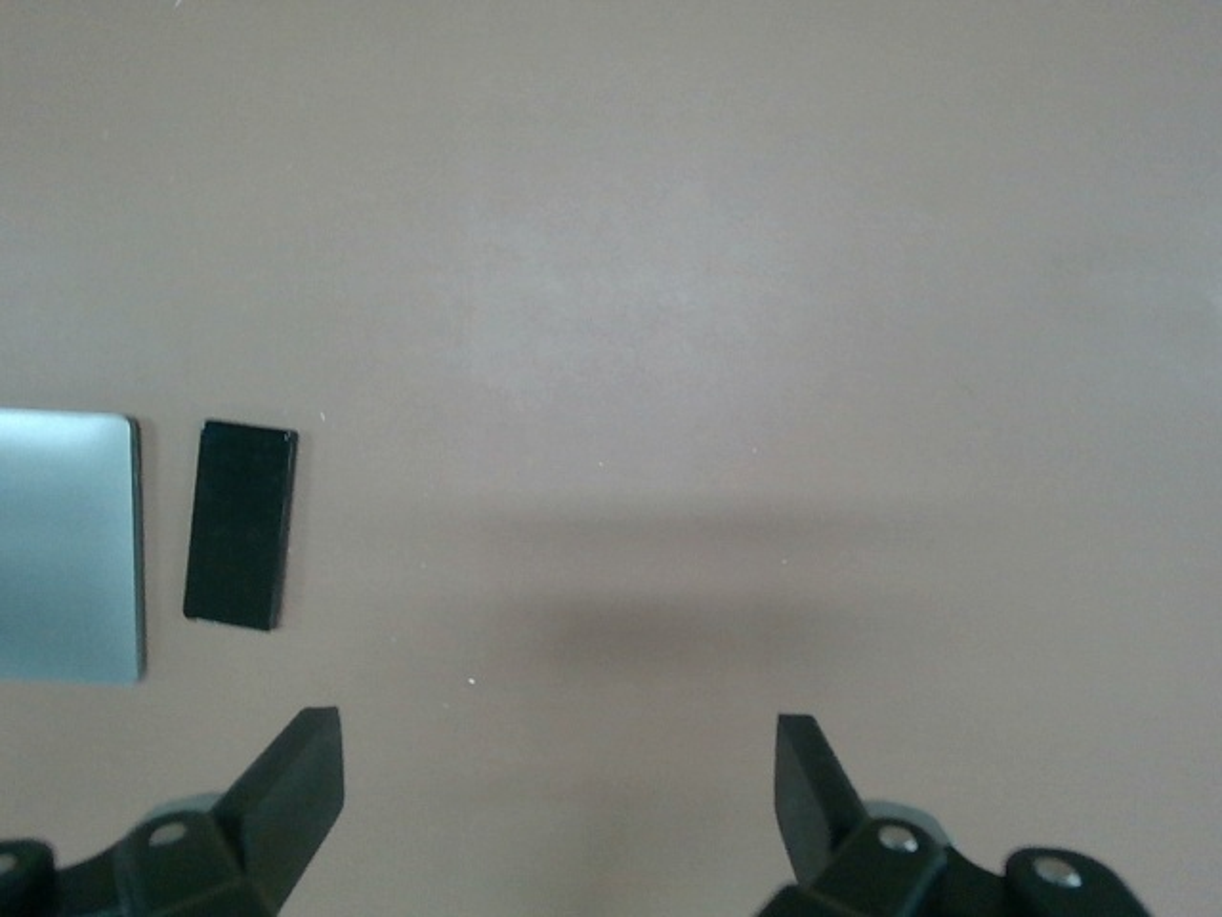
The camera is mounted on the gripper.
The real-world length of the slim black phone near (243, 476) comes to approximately 6.1 in.
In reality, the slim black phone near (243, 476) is 2.9 in wide.
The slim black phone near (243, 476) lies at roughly 22.1 in from the camera.
